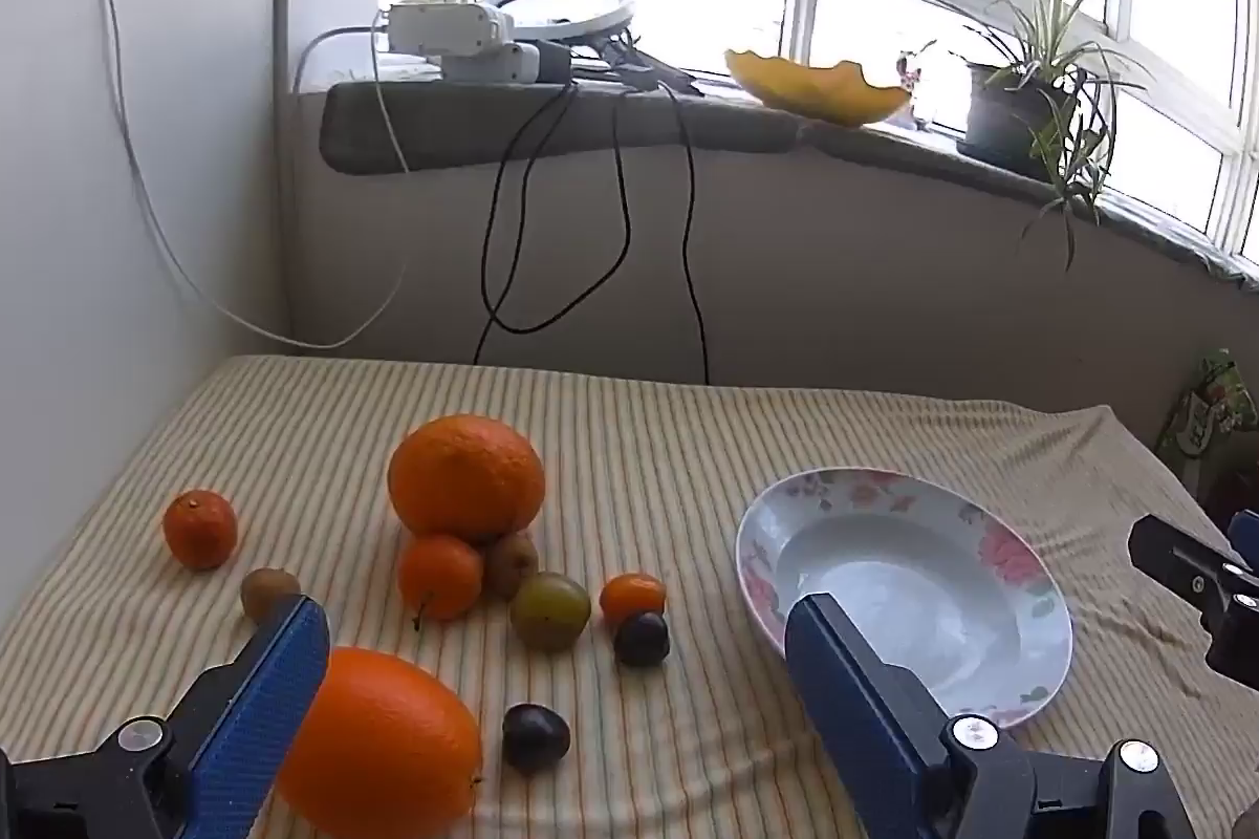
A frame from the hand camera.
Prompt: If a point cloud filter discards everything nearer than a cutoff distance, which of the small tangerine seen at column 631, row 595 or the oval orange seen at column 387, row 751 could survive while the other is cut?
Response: the small tangerine

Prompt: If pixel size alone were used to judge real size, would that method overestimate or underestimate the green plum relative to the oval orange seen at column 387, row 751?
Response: underestimate

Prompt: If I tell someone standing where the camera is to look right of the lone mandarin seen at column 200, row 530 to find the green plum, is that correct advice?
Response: yes

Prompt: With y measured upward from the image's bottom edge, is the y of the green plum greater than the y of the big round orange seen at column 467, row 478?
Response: no

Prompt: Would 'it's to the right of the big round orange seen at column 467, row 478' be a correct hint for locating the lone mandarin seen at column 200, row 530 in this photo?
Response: no

